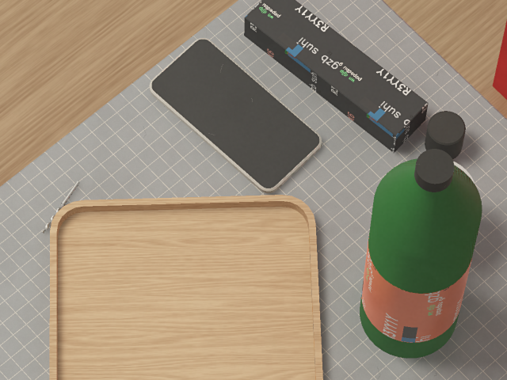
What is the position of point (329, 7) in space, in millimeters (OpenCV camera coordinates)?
(72, -173, 2248)

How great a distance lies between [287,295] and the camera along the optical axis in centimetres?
212.4

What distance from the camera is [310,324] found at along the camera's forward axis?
2113 mm

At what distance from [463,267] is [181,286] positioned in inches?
11.66

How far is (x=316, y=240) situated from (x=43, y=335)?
25.8cm

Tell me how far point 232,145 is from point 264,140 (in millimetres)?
30

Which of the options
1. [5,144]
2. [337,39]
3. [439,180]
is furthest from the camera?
[5,144]

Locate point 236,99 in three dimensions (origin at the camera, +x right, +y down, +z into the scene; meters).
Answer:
(-0.016, -0.084, 2.199)

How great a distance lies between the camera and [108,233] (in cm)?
214.8

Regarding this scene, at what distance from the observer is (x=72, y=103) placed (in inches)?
121.87

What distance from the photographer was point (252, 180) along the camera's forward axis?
2166 millimetres

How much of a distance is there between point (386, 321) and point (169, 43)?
1.156 m

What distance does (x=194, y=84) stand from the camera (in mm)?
2205

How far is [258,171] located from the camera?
216.8cm

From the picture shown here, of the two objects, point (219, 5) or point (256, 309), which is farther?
point (219, 5)

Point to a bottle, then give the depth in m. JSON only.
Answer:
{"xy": [419, 255], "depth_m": 1.891}

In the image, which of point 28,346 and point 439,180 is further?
point 28,346

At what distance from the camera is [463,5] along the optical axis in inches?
124.36
